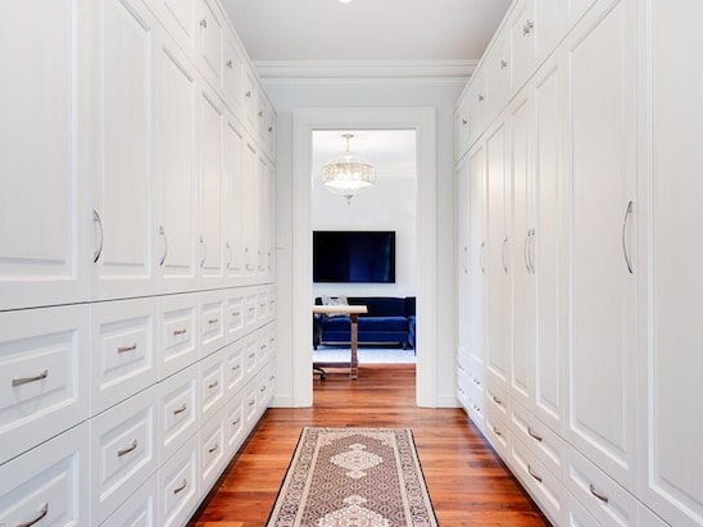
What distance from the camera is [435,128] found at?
3.68 metres

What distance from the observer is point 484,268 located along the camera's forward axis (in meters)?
2.78

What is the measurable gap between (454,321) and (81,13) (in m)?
3.12

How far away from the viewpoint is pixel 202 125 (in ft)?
6.55

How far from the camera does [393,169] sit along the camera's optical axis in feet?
24.4

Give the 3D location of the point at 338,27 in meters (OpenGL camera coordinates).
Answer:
(-0.09, 1.60, -3.09)

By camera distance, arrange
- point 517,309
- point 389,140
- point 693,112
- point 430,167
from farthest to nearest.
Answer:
point 389,140 → point 430,167 → point 517,309 → point 693,112

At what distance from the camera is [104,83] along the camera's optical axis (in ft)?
4.03

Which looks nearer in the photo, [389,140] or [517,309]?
[517,309]

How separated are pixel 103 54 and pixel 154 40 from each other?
364mm

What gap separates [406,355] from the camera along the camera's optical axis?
6444 millimetres

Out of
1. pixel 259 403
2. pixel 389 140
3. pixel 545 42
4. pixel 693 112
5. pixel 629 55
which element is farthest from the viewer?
pixel 389 140

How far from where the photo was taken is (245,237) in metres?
2.73

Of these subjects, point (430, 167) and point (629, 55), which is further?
point (430, 167)

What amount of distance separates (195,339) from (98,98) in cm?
103

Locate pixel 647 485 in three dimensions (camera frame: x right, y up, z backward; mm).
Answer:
(775, -581, -1182)

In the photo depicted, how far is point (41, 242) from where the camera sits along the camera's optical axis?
3.28ft

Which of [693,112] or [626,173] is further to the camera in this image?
[626,173]

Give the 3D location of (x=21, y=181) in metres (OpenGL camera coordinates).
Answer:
(-0.67, 0.17, -0.93)

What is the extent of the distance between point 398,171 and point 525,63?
5435 mm

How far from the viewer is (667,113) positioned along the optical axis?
3.58ft

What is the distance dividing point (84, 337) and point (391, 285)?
665cm

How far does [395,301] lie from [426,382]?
3753mm
